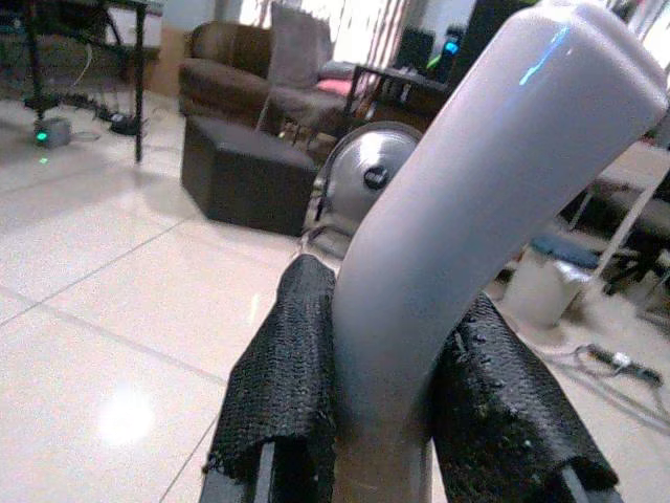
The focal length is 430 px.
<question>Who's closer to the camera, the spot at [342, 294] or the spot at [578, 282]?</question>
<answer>That would be the spot at [342, 294].</answer>
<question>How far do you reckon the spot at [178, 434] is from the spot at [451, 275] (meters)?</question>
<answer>About 0.836 meters, straight-line.</answer>
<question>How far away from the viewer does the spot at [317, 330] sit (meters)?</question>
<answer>It's about 0.066 meters away.</answer>
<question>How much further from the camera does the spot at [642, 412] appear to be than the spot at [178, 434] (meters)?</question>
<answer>The spot at [642, 412] is farther by 0.411 meters.</answer>
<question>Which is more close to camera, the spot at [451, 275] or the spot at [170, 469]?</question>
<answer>The spot at [451, 275] is closer.</answer>
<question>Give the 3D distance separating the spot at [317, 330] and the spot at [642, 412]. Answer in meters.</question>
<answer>Estimated: 1.471 meters.</answer>
